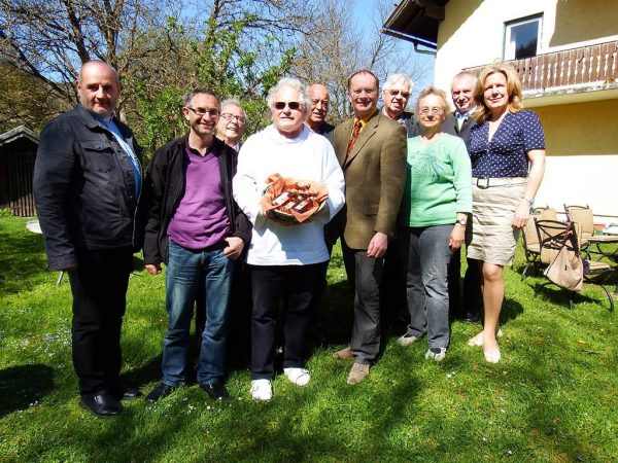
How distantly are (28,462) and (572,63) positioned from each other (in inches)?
583

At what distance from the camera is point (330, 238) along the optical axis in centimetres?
353

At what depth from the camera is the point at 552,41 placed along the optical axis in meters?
13.6

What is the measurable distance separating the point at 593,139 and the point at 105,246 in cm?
1427

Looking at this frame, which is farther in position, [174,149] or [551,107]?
[551,107]

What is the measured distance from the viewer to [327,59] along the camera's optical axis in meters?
23.2

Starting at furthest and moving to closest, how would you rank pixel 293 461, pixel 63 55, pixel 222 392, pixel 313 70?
pixel 313 70 → pixel 63 55 → pixel 222 392 → pixel 293 461

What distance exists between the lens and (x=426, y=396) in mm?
3137

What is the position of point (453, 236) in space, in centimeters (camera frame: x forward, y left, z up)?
(342, -110, -4)

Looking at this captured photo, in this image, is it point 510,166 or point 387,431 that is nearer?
point 387,431

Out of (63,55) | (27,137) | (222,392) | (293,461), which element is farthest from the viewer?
(27,137)

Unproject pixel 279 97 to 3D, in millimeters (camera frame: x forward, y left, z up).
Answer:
(2912, 191, 874)

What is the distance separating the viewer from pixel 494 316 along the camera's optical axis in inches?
144

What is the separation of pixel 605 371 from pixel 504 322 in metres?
1.12

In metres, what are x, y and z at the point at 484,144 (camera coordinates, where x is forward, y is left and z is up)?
(3.62, -1.42, 0.70)

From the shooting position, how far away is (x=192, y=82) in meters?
6.02

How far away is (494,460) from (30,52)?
13873mm

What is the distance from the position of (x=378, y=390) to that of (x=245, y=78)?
3.74 m

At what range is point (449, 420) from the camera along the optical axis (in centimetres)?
287

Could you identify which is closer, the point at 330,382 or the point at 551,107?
the point at 330,382

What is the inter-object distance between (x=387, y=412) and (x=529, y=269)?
5.50 meters

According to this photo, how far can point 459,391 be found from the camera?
3.20 meters

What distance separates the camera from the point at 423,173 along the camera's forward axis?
11.4 feet
